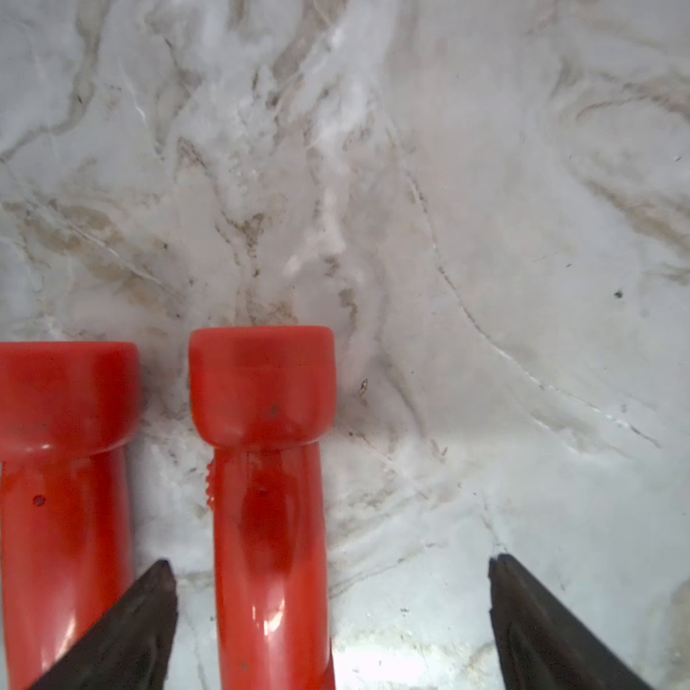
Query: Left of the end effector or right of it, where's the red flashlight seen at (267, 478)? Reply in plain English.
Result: Relative to my fingers, the red flashlight seen at (267, 478) is on my left.
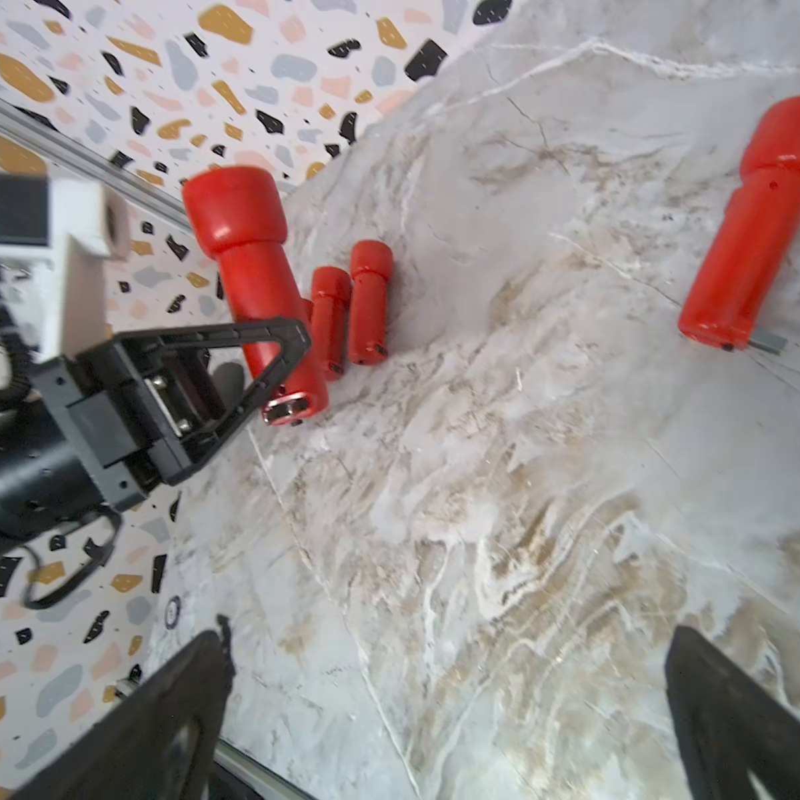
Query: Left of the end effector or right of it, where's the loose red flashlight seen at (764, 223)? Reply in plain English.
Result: Relative to my fingers, the loose red flashlight seen at (764, 223) is on my right.
